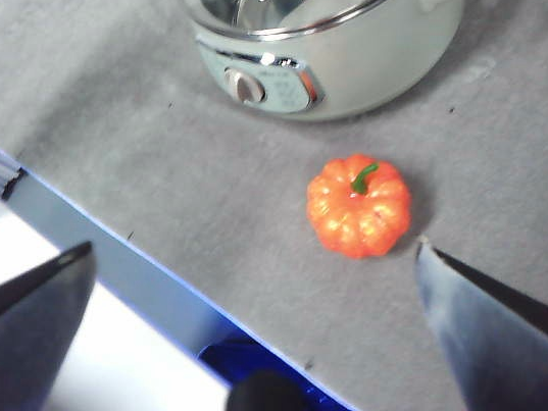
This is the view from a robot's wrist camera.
Next: overall length of the knob. Report lengths in meters.
=> Around 0.037 m.
please estimate depth for the knob
Report lengths in meters.
=> Around 0.384 m.
